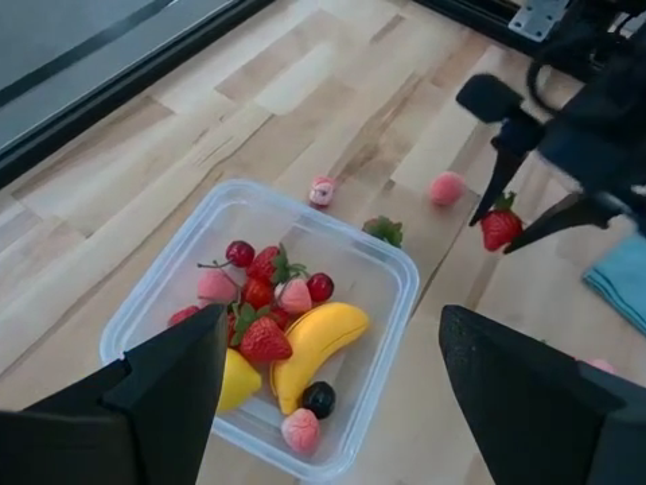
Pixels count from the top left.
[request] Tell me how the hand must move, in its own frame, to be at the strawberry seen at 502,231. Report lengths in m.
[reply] right: 0.162; down: 0.056; forward: 0.251
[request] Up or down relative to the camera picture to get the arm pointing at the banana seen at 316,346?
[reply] down
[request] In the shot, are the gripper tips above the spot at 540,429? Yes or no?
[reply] Yes.
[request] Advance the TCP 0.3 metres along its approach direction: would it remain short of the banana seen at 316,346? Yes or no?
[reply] No.
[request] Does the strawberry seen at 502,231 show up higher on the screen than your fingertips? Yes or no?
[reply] Yes.
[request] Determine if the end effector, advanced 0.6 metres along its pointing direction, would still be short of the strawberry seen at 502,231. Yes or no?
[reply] No.
